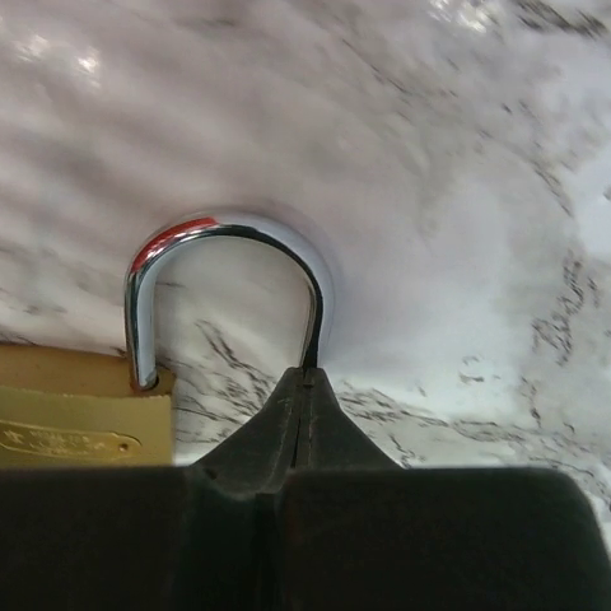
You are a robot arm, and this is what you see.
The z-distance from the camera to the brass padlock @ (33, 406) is 14.3 cm.
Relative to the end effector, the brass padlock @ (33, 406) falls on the left.
